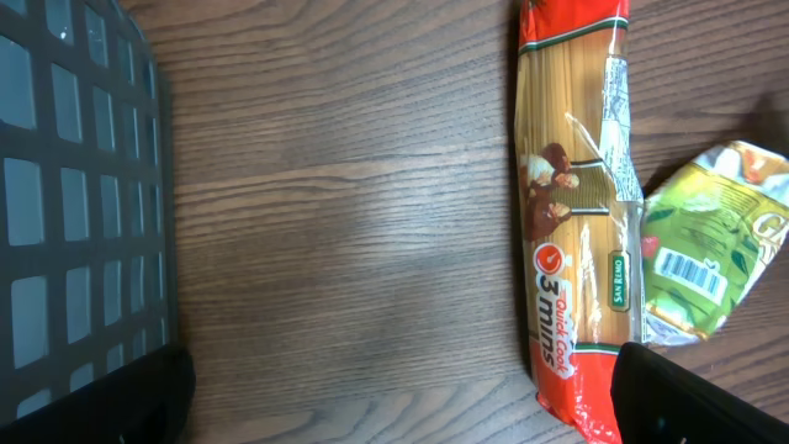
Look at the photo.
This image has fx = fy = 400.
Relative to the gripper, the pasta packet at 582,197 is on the right.
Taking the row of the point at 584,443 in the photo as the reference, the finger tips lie above it.
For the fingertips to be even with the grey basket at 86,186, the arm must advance 7.1 cm.
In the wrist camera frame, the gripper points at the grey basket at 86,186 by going up.
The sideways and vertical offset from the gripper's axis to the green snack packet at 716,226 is 18.9 cm to the right and 3.2 cm down.
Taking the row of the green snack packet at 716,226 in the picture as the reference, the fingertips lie below it.
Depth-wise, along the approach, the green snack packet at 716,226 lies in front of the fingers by 13.8 cm.
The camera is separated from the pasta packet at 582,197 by 22.2 cm.
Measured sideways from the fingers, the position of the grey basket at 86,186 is 11.8 cm to the left.
